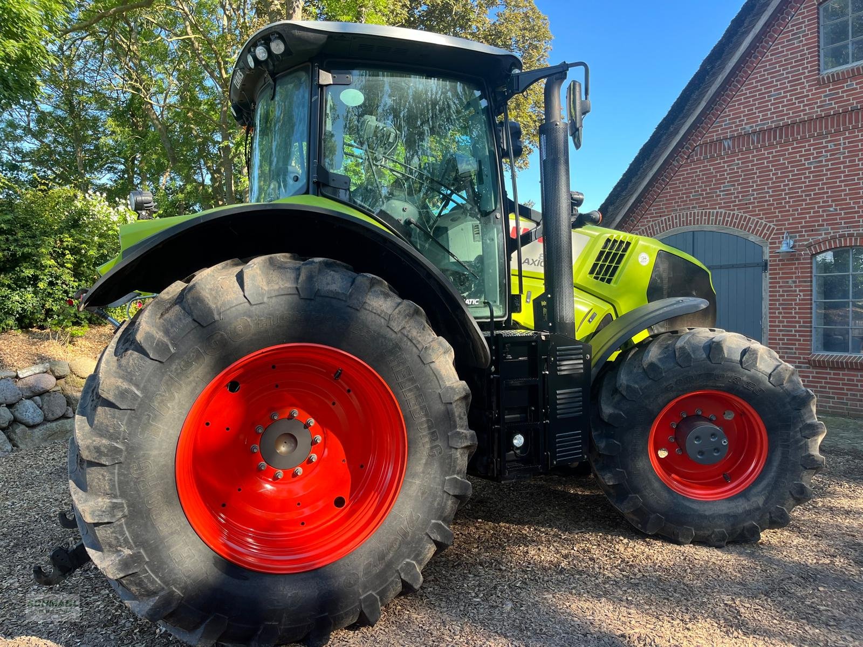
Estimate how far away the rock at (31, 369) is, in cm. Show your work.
Opposite edges: (16, 374), (49, 366)
True span ~ 35.8 cm
Span in pixels = sqrt((49 - 16)**2 + (374 - 366)**2) = 34 px
Focal length ~ 560 px
Distance from the camera = focal length * true span / span in pixels = 560 * 35.8 / 34 = 589.6 cm
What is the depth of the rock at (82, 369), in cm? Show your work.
Opposite edges: (68, 365), (96, 365)
True span ~ 30.8 cm
Span in pixels = 96 - 68 = 28 px
Distance from the camera = focal length * true span / span in pixels = 560 * 30.8 / 28 = 616.0 cm
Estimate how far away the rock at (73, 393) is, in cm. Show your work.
Opposite edges: (72, 376), (72, 409)
True span ~ 37.3 cm
Span in pixels = 409 - 376 = 33 px
Distance from the camera = focal length * true span / span in pixels = 560 * 37.3 / 33 = 633.0 cm
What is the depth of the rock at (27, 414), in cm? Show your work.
Opposite edges: (12, 412), (43, 412)
True span ~ 32.0 cm
Span in pixels = 43 - 12 = 31 px
Distance from the camera = focal length * true span / span in pixels = 560 * 32.0 / 31 = 578.1 cm
